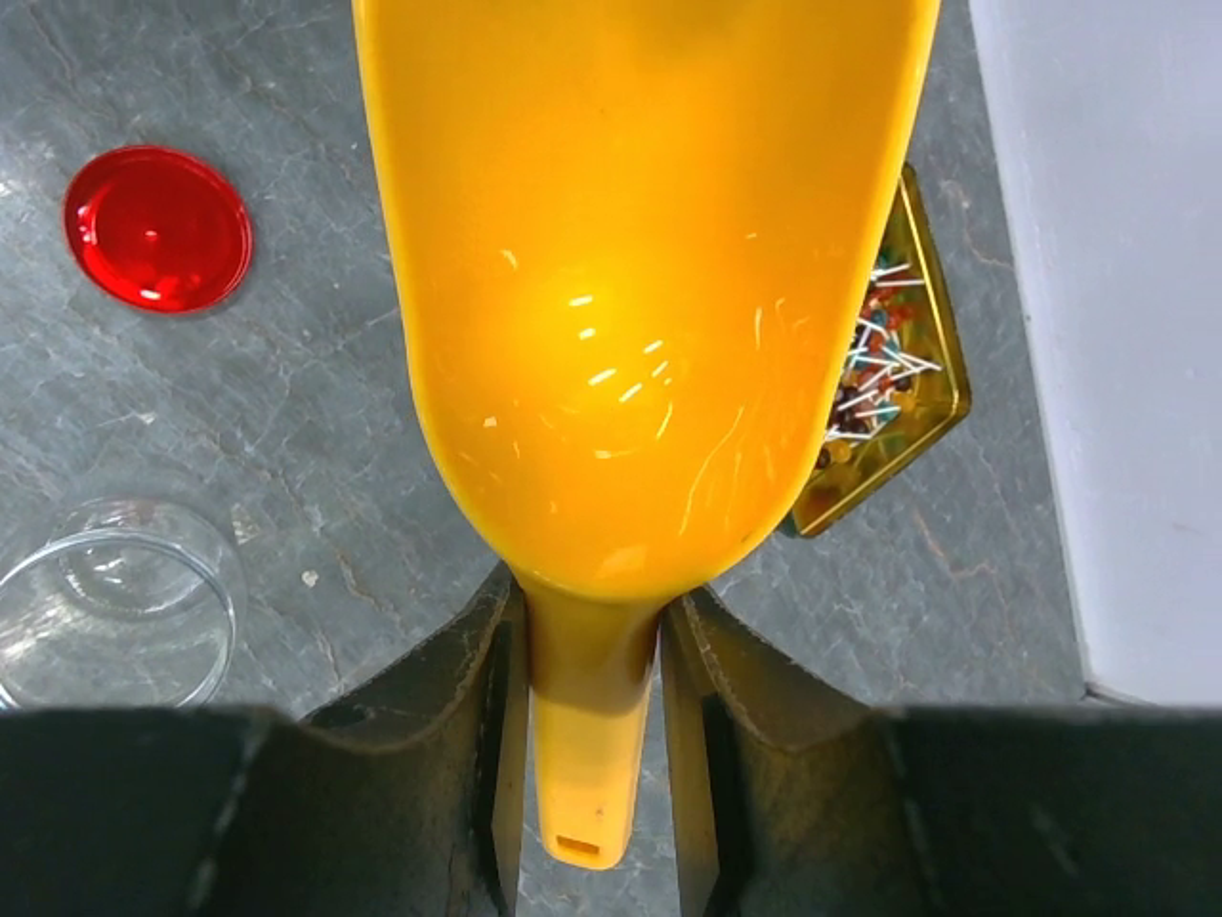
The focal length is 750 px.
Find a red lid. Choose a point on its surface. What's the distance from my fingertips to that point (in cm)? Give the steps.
Where the fingertips would meet: pixel (598, 565), depth ~ 14.9 cm
Red lid: pixel (155, 220), depth ~ 29.9 cm
Ahead = object depth - fingertip depth = 29.9 - 14.9 = 15.0 cm
Right of the fingertips ~ -18.1 cm
Down from the fingertips ~ -11.8 cm
Distance = sqrt(ahead**2 + right**2 + down**2) = sqrt(15.0**2 + (-18.1)**2 + (-11.8)**2) = 26.3 cm
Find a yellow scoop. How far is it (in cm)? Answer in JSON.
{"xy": [638, 191], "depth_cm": 9.6}
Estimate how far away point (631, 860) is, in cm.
45.9
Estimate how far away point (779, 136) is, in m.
0.09
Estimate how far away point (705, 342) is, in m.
0.10
